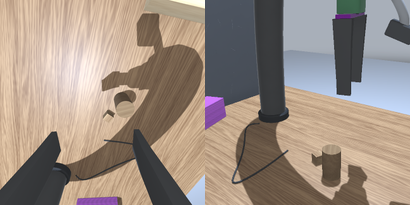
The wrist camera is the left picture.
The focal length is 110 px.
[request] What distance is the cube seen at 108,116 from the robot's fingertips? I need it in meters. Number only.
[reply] 0.155
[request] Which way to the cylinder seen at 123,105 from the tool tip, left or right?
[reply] right
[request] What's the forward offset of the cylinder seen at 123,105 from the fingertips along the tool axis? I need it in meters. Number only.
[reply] 0.105
